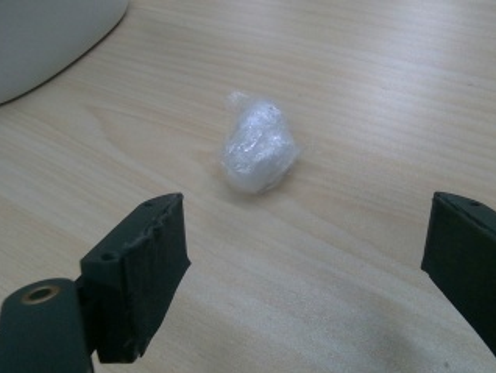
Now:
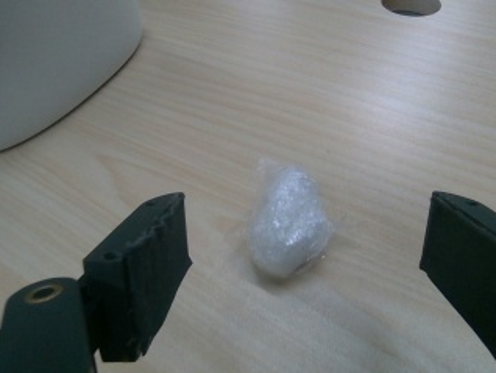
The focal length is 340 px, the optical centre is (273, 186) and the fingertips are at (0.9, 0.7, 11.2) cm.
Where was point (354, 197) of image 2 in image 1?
[322, 131]
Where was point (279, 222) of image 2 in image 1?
[249, 143]
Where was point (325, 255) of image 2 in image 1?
[290, 173]
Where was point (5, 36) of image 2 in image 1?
out of view
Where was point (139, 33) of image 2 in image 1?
[126, 3]
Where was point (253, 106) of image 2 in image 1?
[232, 61]
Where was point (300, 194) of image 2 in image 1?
[268, 121]
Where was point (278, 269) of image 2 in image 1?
[248, 183]
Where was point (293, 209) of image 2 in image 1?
[261, 133]
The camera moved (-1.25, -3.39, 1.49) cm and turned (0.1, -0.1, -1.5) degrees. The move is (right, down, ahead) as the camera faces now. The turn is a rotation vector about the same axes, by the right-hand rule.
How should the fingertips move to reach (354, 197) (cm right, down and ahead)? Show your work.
Same point in image 1: (322, 131)
Lens distortion: small
With the camera's turn undone = (322, 131) rotated by (-0.1, 0.1, 1.5) degrees = (324, 133)
Parallax in y = 133 - 197 = -64 px
Pixels from centre = 133 - 186 = -53 px
Depth = (focal length · move down - pixels from centre · move ahead) / parallax = (340 · (-3.39) - (-53) · 1.49) / (-64) = (-1152.6 - (-78.97)) / (-64) = -1073.63 / (-64) = 16.8 cm
Right of the camera = (x - centre x) · depth / focal length = (354 - 273) · 16.8 / 340 = 4.0 cm
Down from the camera = (y - centre y) · depth / focal length = (197 - 186) · 16.8 / 340 = 0.5 cm
Offset = (right, down, depth) - fingertips = (4.0, 0.5, 16.8) - (0.9, 0.7, 11.2) = (3.1, -0.2, 5.6) cm
Is that point where the fingertips would close? no
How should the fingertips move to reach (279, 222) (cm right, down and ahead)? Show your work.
Same point in image 1: (249, 143)
Lens distortion: small
With the camera's turn undone = (249, 143) rotated by (-0.1, 0.1, 1.5) degrees = (251, 143)
Parallax in y = 143 - 222 = -79 px
Pixels from centre = 143 - 186 = -43 px
Depth = (focal length · move down - pixels from centre · move ahead) / parallax = (340 · (-3.39) - (-43) · 1.49) / (-79) = (-1152.6 - (-64.07)) / (-79) = -1088.53 / (-79) = 13.8 cm
Right of the camera = (x - centre x) · depth / focal length = (279 - 273) · 13.8 / 340 = 0.2 cm
Down from the camera = (y - centre y) · depth / focal length = (222 - 186) · 13.8 / 340 = 1.5 cm
Offset = (right, down, depth) - fingertips = (0.2, 1.5, 13.8) - (0.9, 0.7, 11.2) = (-0.7, 0.8, 2.6) cm
Is that point where the fingertips would close? no
